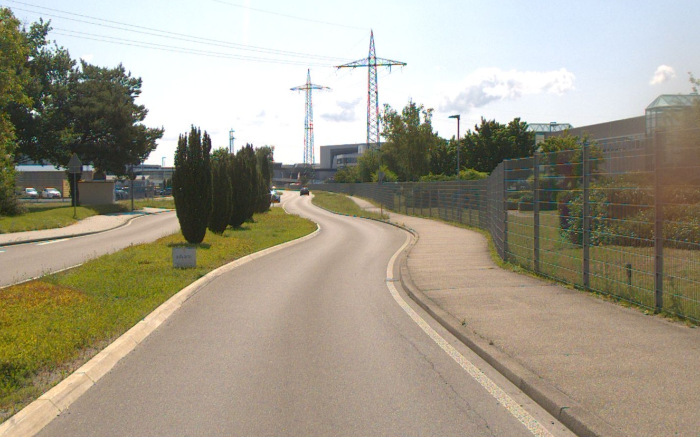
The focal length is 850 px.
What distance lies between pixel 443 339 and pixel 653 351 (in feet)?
7.38

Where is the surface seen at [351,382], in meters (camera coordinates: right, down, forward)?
(0.01, 1.31, 7.13)

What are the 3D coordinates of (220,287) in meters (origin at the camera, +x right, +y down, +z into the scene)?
(-2.24, 1.13, 14.75)

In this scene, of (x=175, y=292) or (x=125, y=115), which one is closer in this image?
(x=175, y=292)

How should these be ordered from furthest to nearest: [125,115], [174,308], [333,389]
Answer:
1. [125,115]
2. [174,308]
3. [333,389]

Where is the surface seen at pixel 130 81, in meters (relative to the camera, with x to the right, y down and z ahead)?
(-16.70, -9.95, 64.08)

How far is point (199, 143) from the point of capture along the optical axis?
24479 mm

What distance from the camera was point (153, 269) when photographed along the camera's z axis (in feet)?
55.7

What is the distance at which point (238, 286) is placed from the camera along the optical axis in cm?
1486

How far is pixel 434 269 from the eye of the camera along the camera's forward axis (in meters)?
16.8

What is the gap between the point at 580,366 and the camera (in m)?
7.20

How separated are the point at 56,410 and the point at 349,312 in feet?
19.2

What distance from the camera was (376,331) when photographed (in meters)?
9.85

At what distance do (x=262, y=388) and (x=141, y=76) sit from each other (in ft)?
201

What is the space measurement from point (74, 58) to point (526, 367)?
188ft

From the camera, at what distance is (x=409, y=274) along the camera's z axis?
52.8ft

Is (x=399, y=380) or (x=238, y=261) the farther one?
(x=238, y=261)

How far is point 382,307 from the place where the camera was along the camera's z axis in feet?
39.7

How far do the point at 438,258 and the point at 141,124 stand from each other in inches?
1803

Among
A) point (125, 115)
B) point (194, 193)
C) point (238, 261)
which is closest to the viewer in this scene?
point (238, 261)

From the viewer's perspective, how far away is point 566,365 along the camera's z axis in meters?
7.33

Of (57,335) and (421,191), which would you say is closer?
(57,335)

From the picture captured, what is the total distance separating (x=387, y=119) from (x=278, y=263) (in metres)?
56.6
